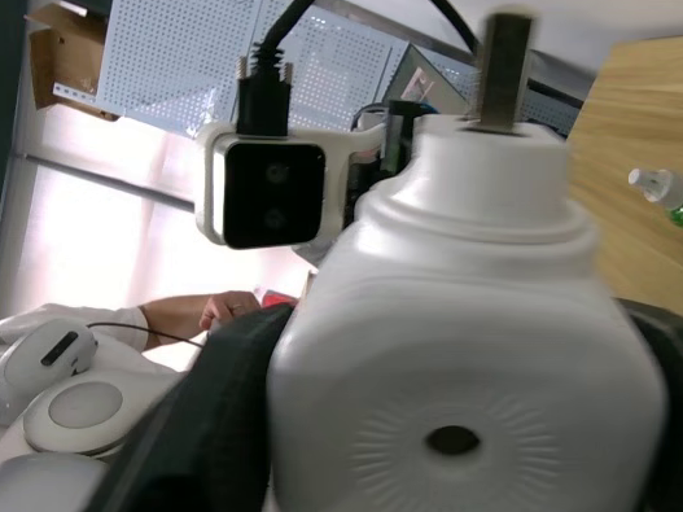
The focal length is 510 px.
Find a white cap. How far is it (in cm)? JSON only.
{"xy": [666, 188], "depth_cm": 37.3}
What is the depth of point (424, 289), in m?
0.068
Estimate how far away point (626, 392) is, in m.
0.067
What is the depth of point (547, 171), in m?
0.069
